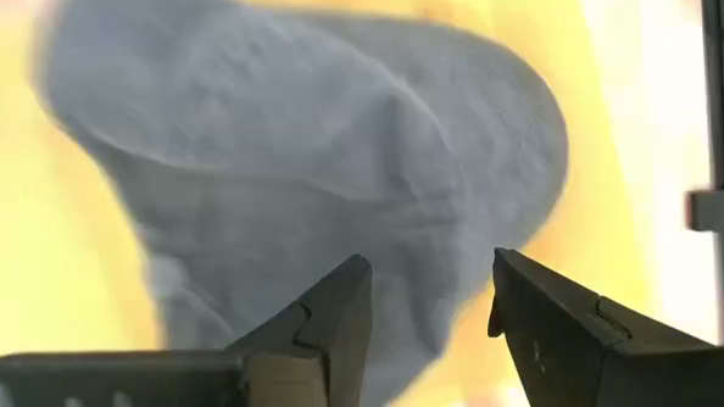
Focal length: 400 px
Starting at the middle of the photo, does the path to the yellow bin at x=73, y=249 head away from or towards the left border?
Answer:
Towards
If the image were rotated by four quarter turns, would the yellow bin at x=73, y=249 sit on the left or right?
Answer:
Left
Are both of these false from the camera's view: 'the grey hat is left of the gripper' and 'the gripper is right of the grey hat'?
Answer:
No
